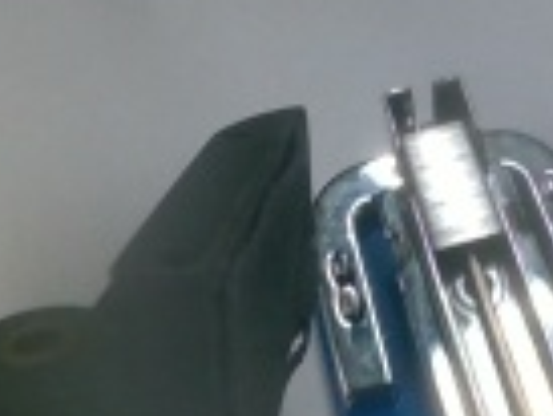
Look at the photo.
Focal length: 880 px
(1) Range to the spot at <381, 236>, in mm? Tell me briefly.
Solution: About 165 mm.
(2) Give the depth of the spot at <215, 337> relative to the camera. Report lengths in mm. Tell me briefly.
Solution: 75 mm, roughly.
(3) Please tell me the depth of the spot at <34, 208> as seen from the camera. Report lengths in mm. Tell me briefly.
Solution: 210 mm from the camera.
